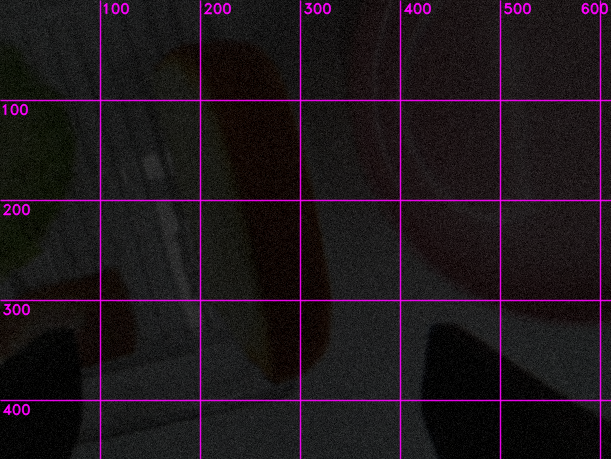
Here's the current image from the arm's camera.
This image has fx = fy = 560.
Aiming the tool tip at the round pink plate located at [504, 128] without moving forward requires five inches to the right and one inch up.
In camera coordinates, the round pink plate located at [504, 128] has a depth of ten inches.
